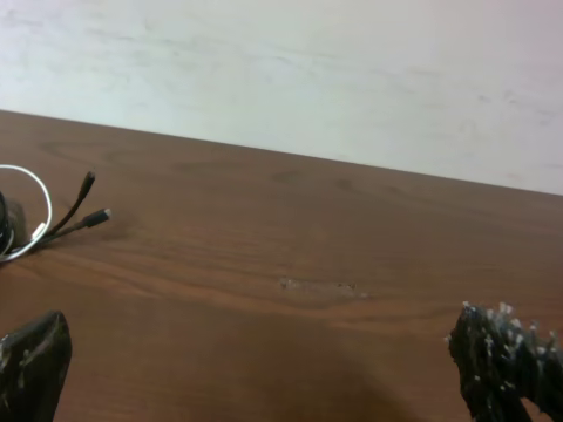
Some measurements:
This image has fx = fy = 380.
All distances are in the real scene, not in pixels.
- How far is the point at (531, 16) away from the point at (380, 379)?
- approx. 50.4 cm
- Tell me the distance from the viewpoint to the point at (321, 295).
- approx. 34.9 cm
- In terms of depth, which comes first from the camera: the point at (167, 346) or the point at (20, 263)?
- the point at (167, 346)
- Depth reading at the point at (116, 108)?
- approx. 57.9 cm
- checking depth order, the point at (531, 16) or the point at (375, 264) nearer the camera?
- the point at (375, 264)
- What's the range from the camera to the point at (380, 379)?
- approx. 28.5 cm
